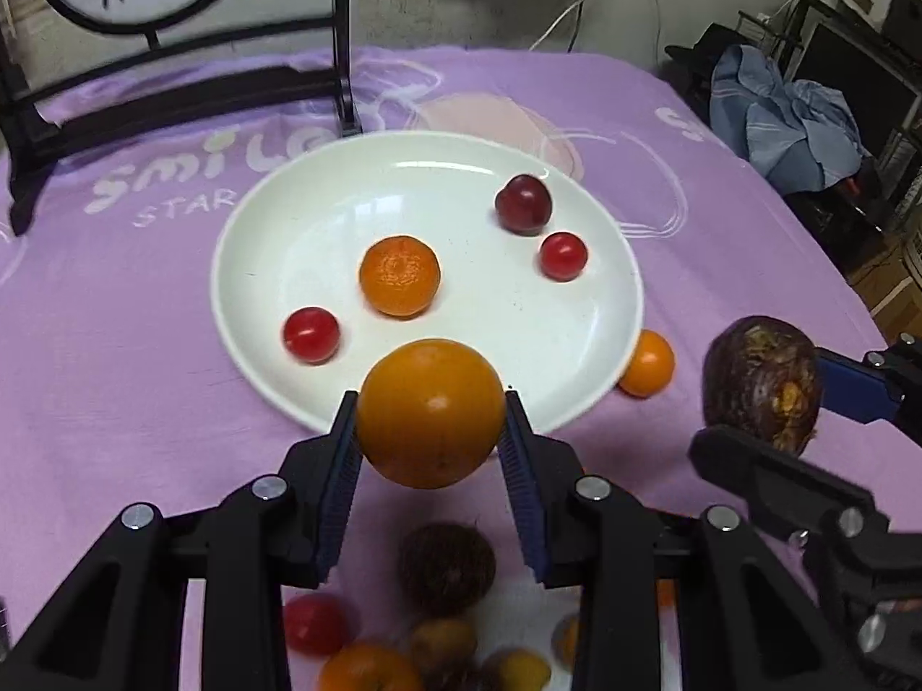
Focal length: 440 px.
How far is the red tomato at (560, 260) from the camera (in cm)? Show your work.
True size ≈ 3.1 cm
Endpoints: (551, 278), (573, 235)
Size in pixels = sqrt((573 - 551)^2 + (278 - 235)^2) = 48 px
Distance from the camera = focal length * true size / size in pixels = 440 * 3.1 / 48 = 28.4 cm
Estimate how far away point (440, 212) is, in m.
0.31
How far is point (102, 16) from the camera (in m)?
0.25
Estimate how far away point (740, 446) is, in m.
0.08
